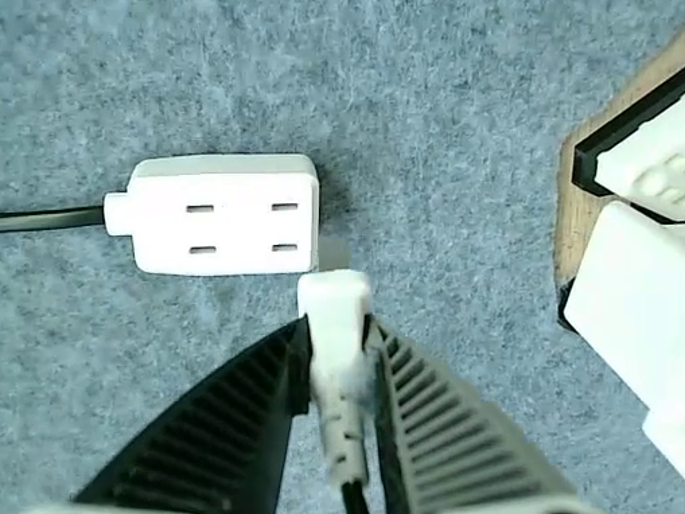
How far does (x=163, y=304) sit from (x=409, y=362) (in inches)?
3.95

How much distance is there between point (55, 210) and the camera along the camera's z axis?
0.168 metres

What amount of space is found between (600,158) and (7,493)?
225 millimetres

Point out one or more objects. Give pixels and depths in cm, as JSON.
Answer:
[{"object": "white outlet block", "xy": [224, 214], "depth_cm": 15.9}, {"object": "wooden board", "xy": [578, 194], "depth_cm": 20.2}, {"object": "white two-prong plug", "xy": [337, 385], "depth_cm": 12.5}]

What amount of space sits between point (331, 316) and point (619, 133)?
0.119 m

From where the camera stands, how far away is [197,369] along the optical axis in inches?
7.92

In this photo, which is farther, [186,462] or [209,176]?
[209,176]

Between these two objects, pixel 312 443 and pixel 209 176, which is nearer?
pixel 209 176

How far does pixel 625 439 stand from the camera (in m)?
0.258

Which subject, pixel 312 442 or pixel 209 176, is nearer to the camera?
pixel 209 176

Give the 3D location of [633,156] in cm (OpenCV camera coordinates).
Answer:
(8.9, -3.1, 18.6)

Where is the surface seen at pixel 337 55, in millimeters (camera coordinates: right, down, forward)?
(-1, -55, 165)

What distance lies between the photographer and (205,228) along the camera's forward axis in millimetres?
160

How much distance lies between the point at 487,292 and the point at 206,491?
144 millimetres

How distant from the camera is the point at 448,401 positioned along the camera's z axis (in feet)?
0.337

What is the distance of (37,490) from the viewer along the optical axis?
21.0 centimetres

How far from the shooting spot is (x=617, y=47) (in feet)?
0.587

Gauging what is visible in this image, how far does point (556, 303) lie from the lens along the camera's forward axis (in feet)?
0.719
